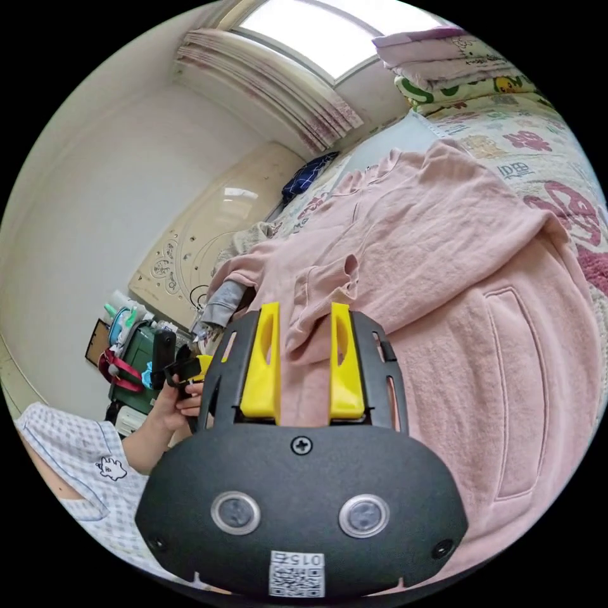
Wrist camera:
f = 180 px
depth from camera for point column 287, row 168 I'd say 153.0 centimeters.
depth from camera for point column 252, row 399 I'd say 6.2 centimeters.
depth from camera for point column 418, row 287 I'd say 16.2 centimeters.
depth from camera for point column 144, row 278 I'd say 100.4 centimeters.
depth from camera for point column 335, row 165 I'd say 107.9 centimeters.
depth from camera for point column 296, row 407 I'd say 20.3 centimeters.
